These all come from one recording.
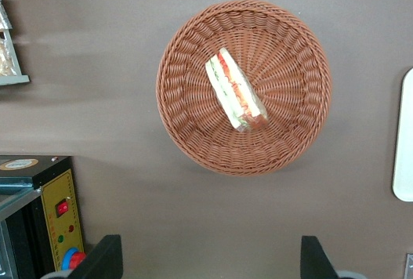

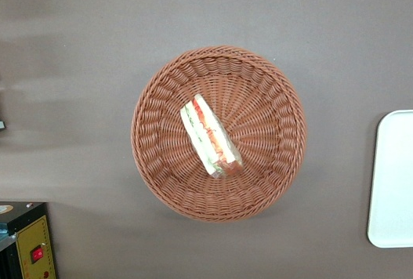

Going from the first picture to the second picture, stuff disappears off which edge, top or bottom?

bottom

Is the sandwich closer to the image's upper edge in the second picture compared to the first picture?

no

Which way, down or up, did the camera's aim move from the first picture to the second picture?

up

